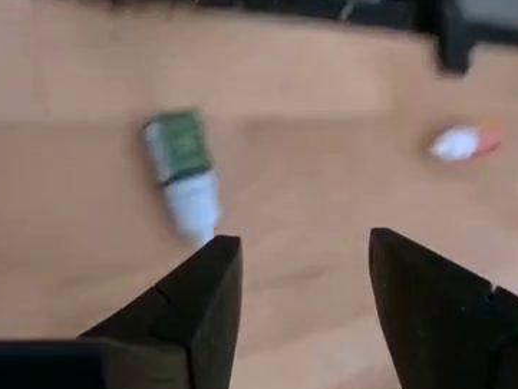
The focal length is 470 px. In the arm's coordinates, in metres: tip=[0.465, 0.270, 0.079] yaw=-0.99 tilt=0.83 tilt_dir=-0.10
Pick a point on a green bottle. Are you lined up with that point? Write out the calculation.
Green bottle: at (181, 151)
Going straight down, the gripper lands at: (177, 259)
Offset right in the picture ≈ -0.009 m
Offset up in the picture ≈ 0.034 m
Picture right, in the arm's axes = (cos(yaw), sin(yaw)) = (cos(-0.99), sin(-0.99)) = (0.549, -0.836)
Picture up, in the arm's axes = (-sin(yaw), cos(yaw)) = (0.836, 0.549)
Move = offset right * picture right + offset up * picture up = -0.009 * (0.549, -0.836) + 0.034 * (0.836, 0.549) = (0.023, 0.026) m
Goal = tip + move = (0.465, 0.270) + (0.023, 0.026) = (0.488, 0.296) m
Length of the move = sqrt(0.023^2 + 0.026^2) = 0.035 m
Lined up (within 0.02 m)? 0.035 >= 0.02, so no
